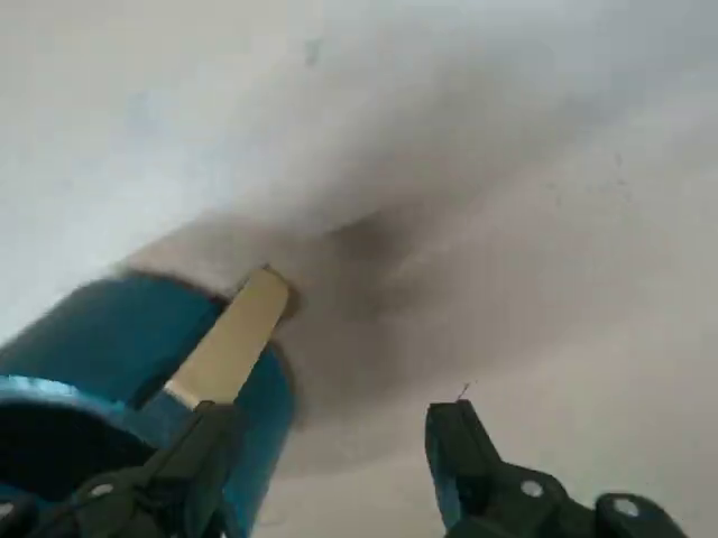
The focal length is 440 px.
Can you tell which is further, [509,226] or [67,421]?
[67,421]

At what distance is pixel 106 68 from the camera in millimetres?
265

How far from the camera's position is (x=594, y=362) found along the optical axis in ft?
1.033

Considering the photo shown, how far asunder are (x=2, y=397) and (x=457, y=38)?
317 millimetres

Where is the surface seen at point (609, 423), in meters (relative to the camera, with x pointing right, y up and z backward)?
(0.196, -0.119, -0.341)

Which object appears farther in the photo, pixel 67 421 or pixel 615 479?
pixel 615 479

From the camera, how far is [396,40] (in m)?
0.232

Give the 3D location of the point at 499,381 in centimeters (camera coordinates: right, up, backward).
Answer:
(10.7, -8.5, -33.8)

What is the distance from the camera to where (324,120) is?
259mm

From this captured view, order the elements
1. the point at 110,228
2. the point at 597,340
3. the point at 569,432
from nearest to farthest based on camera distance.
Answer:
the point at 597,340 < the point at 110,228 < the point at 569,432

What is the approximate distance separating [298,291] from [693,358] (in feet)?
0.931

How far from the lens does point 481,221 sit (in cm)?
27.5

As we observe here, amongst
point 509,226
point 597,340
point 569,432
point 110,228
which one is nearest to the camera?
point 509,226

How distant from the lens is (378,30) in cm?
23.1

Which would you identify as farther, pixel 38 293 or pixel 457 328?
pixel 38 293

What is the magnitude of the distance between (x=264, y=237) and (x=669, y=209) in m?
0.256

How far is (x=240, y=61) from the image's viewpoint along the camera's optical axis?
250 millimetres

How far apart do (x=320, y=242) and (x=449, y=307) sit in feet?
0.338

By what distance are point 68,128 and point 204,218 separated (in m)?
0.105

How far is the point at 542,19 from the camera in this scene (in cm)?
21.6

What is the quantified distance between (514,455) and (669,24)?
327 millimetres

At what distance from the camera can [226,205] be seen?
29.9cm

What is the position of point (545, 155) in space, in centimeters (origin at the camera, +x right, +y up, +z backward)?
(10.6, 6.8, -24.9)
